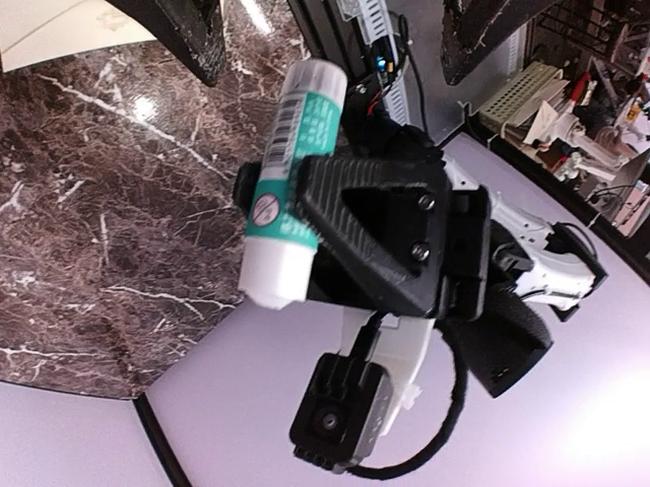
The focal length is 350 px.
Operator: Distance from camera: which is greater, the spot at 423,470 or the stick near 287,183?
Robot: the spot at 423,470
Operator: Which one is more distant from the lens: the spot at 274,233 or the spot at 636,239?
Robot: the spot at 636,239
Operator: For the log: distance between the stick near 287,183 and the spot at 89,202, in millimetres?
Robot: 353 mm
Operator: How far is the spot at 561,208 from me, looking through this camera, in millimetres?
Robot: 597 mm
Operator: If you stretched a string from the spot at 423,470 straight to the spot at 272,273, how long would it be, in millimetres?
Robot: 578 mm
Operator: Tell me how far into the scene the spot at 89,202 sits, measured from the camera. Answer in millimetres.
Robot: 330 mm
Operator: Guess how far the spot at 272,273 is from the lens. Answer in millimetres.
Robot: 98 mm
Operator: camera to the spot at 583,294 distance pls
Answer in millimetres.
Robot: 366 mm
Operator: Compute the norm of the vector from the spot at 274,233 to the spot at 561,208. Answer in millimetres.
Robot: 692 mm
